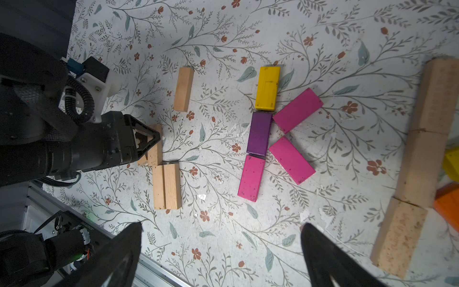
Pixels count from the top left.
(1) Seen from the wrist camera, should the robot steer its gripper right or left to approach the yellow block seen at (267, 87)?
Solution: Right.
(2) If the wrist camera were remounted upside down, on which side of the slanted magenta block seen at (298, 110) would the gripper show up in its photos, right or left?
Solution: Right.
